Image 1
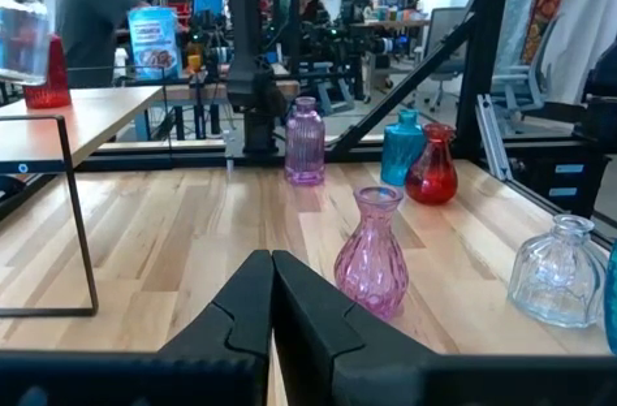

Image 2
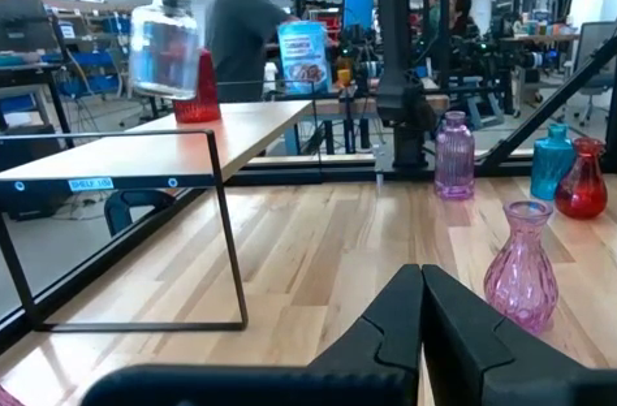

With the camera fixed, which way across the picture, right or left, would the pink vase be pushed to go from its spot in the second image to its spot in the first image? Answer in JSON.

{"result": "left"}

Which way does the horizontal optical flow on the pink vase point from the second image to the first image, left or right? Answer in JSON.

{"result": "left"}

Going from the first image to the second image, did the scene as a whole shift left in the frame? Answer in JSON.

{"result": "no"}

